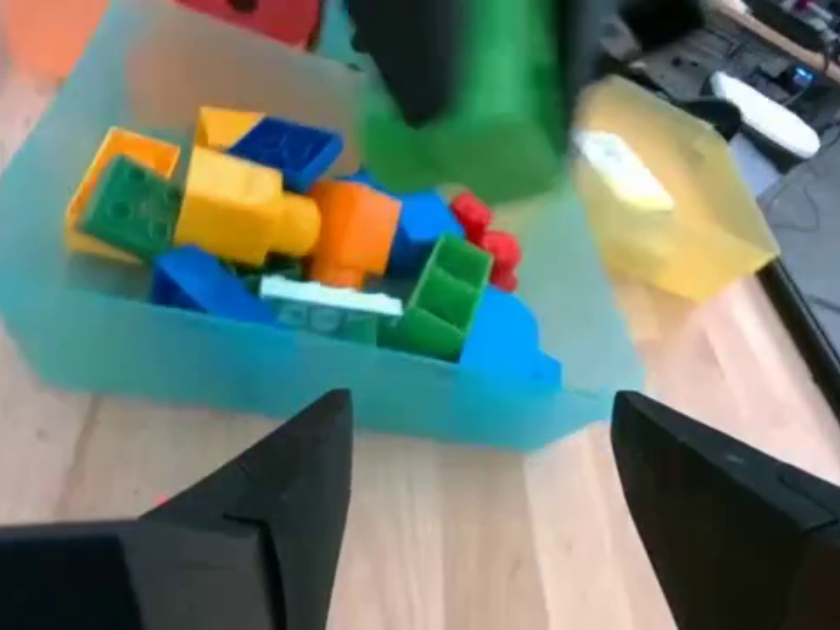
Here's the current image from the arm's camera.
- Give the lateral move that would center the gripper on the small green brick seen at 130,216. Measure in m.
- left: 0.130 m
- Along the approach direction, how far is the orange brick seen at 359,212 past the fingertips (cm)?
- 16.3 cm
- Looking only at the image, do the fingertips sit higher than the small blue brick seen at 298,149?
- no
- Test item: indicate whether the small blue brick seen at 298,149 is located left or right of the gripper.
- left
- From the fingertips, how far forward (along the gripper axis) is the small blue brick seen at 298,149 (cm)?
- 17.6 cm
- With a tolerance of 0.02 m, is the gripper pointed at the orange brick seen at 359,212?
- no
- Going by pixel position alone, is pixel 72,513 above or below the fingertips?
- below
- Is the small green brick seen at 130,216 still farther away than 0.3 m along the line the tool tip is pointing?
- no
